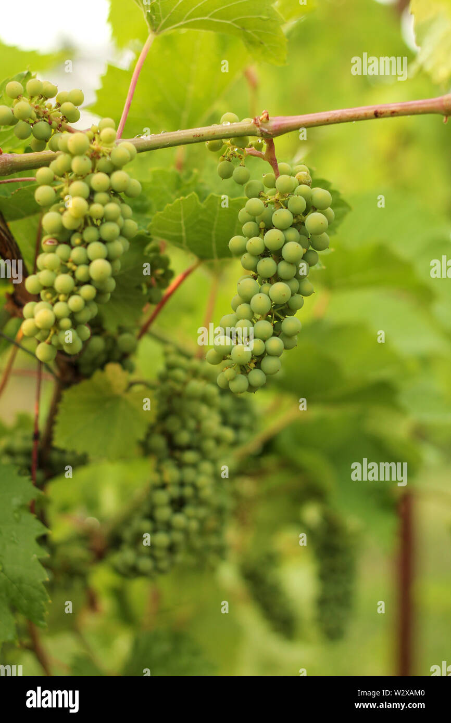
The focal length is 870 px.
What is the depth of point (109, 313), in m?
0.59
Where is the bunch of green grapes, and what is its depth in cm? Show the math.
Position in the image: (80, 237)
Edge pixels: (50, 361), (104, 118)
Apparent size = √((104 − 50)² + (361 − 118)²) = 249 px
Physical size ≈ 13.4 cm
Distance from the camera = focal length × physical size / apparent size = 870 × 13.4 / 249 = 46.8 cm
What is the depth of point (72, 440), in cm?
63.3
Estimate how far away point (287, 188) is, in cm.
47.5
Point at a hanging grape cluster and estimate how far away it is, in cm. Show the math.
Position in the image: (271, 270)
Edge pixels: (245, 389), (289, 166)
Apparent size = √((289 − 245)² + (389 − 166)²) = 227 px
Physical size ≈ 12.6 cm
Distance from the camera = focal length × physical size / apparent size = 870 × 12.6 / 227 = 48.3 cm
